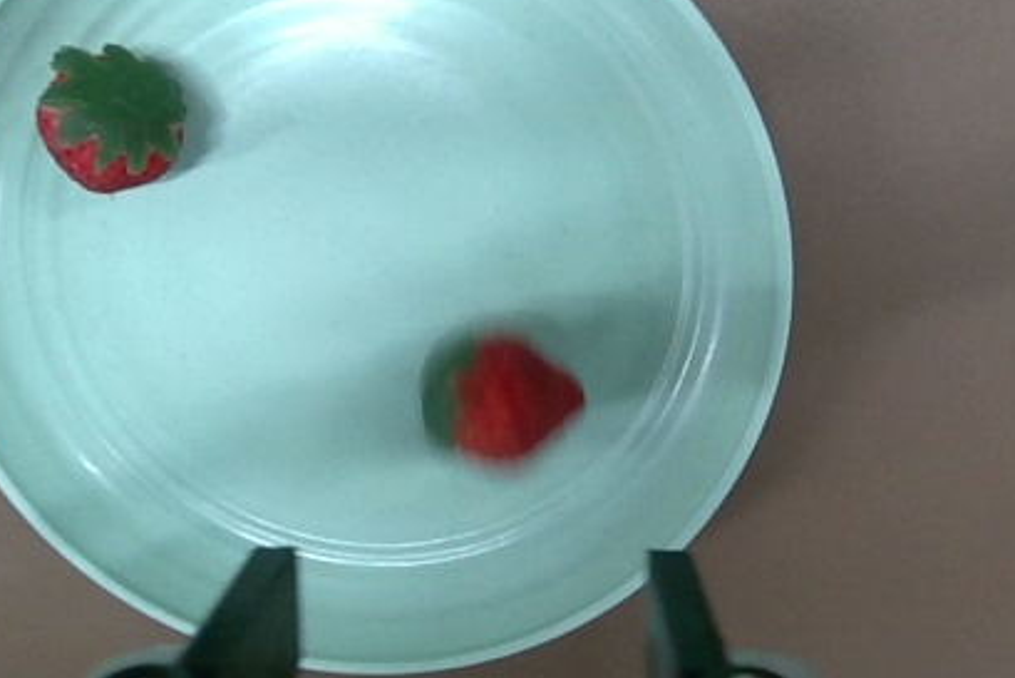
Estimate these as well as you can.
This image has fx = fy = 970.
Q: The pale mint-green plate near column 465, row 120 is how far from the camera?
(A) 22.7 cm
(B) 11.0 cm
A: A
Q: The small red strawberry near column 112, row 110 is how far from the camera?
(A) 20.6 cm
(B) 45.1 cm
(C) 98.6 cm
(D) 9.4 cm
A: A
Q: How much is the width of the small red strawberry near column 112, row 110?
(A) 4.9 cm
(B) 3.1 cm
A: B
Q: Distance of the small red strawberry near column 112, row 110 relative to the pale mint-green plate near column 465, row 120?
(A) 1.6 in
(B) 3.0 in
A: B
